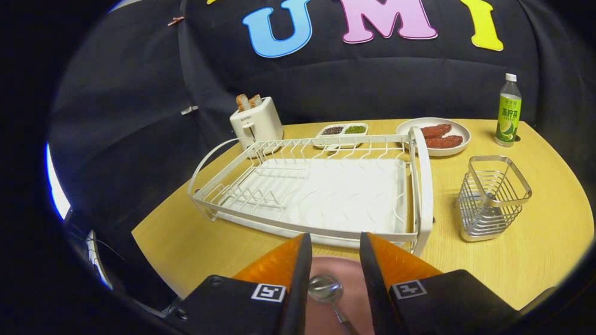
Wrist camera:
**Question:** distance from the white toaster at column 257, row 122 to the spot at pixel column 428, row 119? A rough figure will do.
**Answer:** Approximately 51 cm

**Question:** Tell me which of the metal spoon at column 327, row 288 and the white toaster at column 257, row 122 sits nearer to the lens.
**Answer:** The metal spoon

**Question:** distance from camera to the spot at pixel column 207, row 209? A rough figure will do.
**Answer:** Approximately 41 cm

**Question:** Let me know how far beyond the spot at pixel column 428, row 119 the spot at pixel column 342, row 125 sits along the viewing direction. A rough figure will do.
**Answer:** Approximately 17 cm

**Question:** Could you figure out which of the spot at pixel column 417, row 262 and the spot at pixel column 298, row 218 is farther away?
**Answer:** The spot at pixel column 298, row 218

